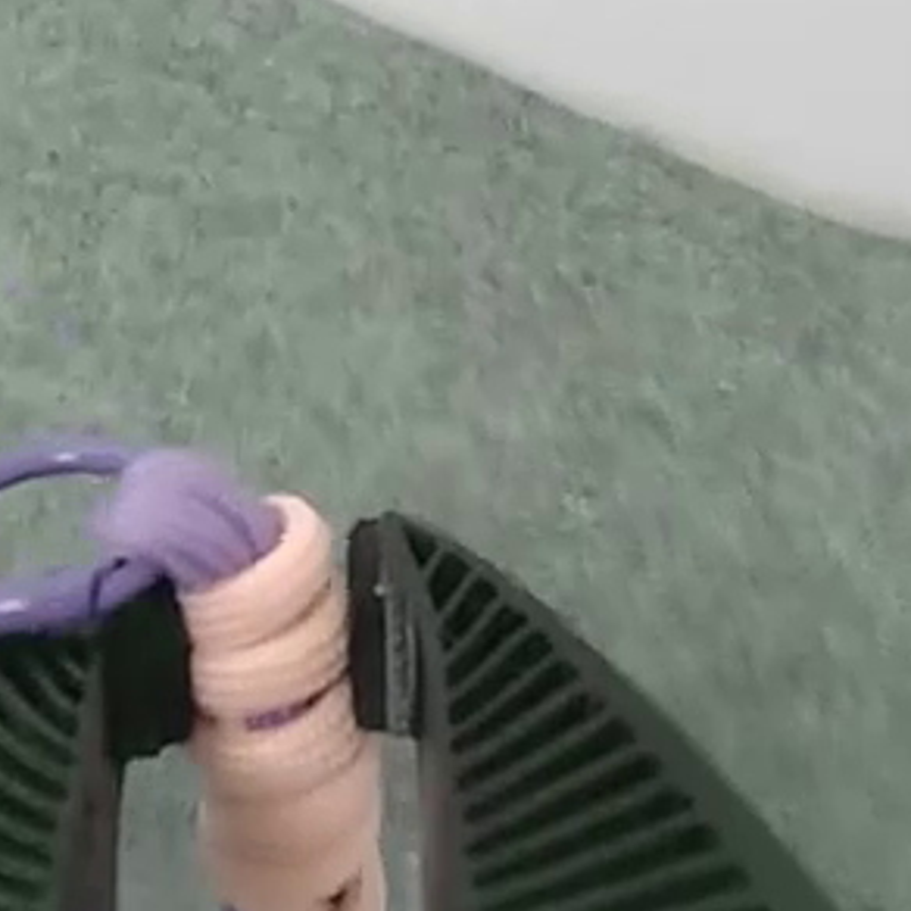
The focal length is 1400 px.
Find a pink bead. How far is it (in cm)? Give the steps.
Pixel: (269, 681)
Opposite edges: (200, 775), (376, 756)
Span in pixels = √((376 - 200)² + (775 - 756)²) = 177 px
Real span ≈ 1.6 cm
Distance from the camera = focal length · real span / span in pixels = 1400 · 1.6 / 177 = 12.7 cm
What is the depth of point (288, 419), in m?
0.348
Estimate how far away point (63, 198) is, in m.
0.369
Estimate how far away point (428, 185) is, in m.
0.401
